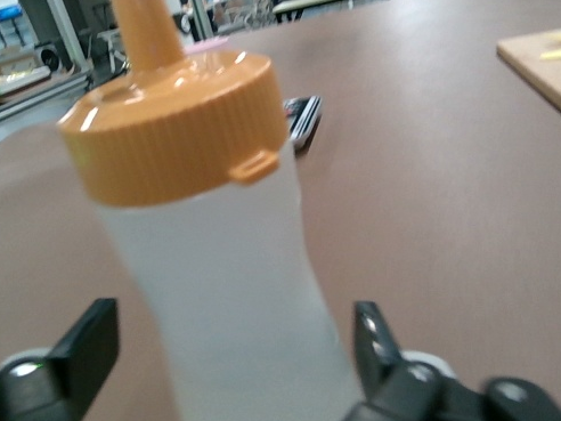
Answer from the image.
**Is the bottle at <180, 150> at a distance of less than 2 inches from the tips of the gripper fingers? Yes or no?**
no

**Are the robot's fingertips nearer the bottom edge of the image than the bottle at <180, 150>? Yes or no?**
yes

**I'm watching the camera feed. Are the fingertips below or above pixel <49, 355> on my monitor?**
above

